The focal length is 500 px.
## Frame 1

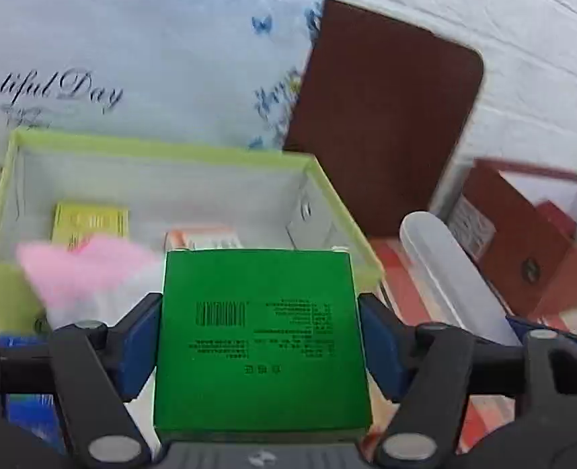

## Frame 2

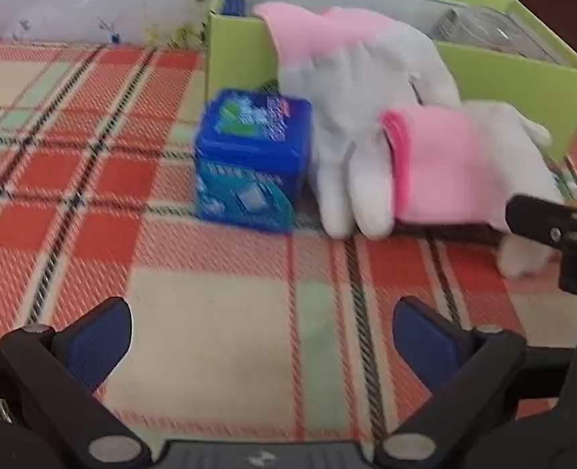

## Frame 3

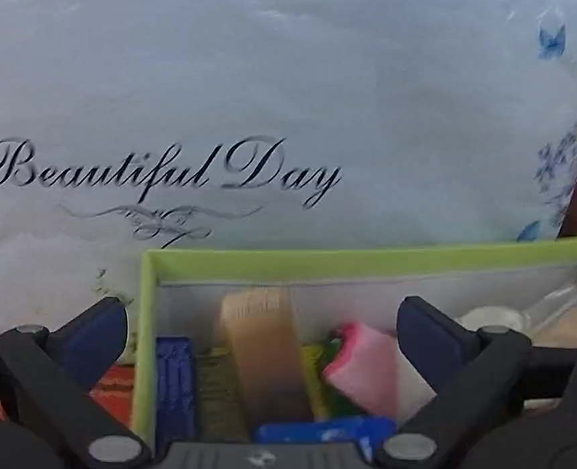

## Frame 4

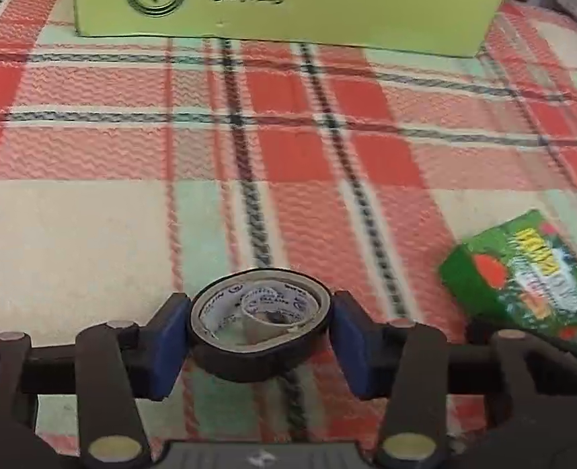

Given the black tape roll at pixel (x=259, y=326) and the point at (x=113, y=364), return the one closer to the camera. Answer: The point at (x=113, y=364)
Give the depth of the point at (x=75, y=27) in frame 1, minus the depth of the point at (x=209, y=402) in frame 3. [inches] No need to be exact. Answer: 4 inches
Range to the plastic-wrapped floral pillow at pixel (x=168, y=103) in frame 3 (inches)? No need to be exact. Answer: 8 inches
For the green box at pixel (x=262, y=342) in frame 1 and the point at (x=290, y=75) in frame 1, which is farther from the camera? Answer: The point at (x=290, y=75) in frame 1
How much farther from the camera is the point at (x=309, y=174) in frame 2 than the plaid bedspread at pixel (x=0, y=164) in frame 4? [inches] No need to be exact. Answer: 4 inches
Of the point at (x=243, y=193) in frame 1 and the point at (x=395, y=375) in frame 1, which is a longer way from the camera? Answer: The point at (x=243, y=193) in frame 1
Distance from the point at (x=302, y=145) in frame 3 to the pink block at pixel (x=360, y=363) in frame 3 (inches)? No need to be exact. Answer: 4 inches
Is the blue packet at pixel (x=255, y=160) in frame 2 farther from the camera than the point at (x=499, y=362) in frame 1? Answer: Yes
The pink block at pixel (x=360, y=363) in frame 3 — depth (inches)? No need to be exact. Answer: 10 inches
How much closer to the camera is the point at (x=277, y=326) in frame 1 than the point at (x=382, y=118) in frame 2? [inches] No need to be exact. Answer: 5 inches
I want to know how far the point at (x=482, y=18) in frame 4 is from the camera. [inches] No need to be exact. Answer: 12 inches
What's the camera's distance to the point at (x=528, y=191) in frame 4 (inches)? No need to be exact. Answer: 10 inches
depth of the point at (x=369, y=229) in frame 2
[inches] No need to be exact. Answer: 10 inches
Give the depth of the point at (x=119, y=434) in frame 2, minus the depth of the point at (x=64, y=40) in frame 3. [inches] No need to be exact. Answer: -4 inches
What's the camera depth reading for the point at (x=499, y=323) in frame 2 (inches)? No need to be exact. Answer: 10 inches
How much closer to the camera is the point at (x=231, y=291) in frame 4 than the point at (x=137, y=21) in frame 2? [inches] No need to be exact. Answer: 11 inches
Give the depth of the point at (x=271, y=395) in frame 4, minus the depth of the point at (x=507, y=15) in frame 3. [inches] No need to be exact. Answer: -2 inches
